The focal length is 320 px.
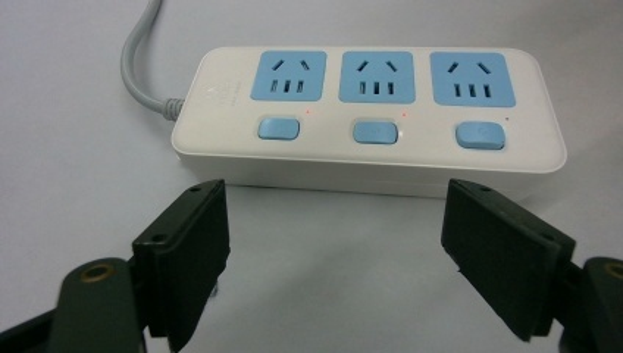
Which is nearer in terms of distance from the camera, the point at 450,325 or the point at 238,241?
the point at 450,325

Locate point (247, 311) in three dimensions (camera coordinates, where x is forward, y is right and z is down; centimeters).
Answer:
(13.0, -2.6, 5.5)

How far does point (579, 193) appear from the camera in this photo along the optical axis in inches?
5.59

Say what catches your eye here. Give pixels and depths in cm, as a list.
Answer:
- strip (368,116): 13.8 cm

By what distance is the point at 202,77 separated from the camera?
0.162 metres

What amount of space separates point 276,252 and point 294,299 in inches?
0.85

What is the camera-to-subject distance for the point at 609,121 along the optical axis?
6.27 inches

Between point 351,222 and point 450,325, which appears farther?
point 351,222

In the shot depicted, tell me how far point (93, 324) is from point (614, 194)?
0.193 m

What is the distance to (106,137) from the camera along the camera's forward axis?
0.186 metres

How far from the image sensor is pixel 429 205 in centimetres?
14.6

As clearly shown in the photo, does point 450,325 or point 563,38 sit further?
point 563,38

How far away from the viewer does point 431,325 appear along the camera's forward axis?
0.121m

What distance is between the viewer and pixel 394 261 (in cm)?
13.5

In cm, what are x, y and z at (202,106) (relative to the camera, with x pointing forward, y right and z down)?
(15.1, -5.1, -3.3)

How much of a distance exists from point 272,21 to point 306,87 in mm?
106

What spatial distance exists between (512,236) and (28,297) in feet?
0.626

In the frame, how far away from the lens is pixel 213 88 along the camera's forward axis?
0.513 feet
